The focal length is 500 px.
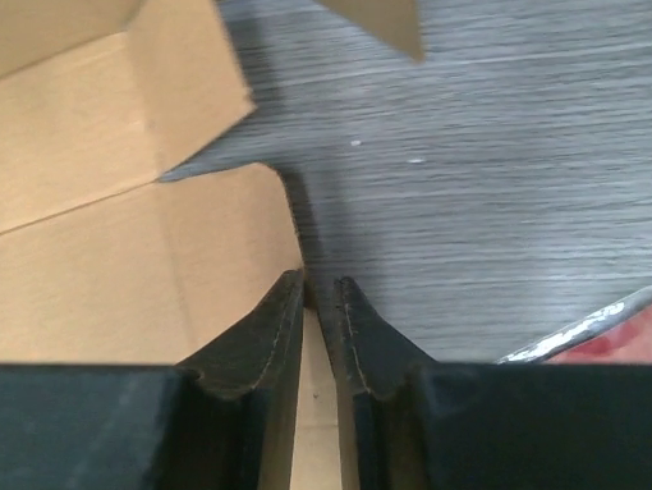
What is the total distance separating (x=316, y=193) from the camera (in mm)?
177

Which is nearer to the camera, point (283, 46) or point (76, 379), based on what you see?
point (76, 379)

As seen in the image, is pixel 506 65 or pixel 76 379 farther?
pixel 506 65

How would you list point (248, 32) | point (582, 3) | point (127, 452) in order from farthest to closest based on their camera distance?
point (248, 32) > point (582, 3) > point (127, 452)

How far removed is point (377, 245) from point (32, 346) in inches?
5.54

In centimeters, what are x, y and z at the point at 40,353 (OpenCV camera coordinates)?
(-11.1, 4.2, 19.5)

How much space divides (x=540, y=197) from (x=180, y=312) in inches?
5.19

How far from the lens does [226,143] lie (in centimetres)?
18.3

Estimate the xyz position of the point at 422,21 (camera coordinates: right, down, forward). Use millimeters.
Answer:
(34, -78, 171)

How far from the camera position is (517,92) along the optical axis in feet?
0.54

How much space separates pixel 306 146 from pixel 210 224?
45 mm

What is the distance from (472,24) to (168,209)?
0.13 meters

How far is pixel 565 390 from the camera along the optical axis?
34mm

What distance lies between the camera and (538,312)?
0.16 meters

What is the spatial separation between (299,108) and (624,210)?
11.3 cm

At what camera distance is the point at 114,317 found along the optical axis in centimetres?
19.0

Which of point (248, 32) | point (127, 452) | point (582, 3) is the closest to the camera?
point (127, 452)

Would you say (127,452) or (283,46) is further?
(283,46)

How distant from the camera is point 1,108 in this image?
0.657ft

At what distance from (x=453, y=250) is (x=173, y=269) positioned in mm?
101

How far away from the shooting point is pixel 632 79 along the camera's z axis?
0.16 meters

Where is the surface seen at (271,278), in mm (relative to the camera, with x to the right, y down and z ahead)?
(-19, 12, 178)

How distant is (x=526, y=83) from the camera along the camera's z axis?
164 millimetres
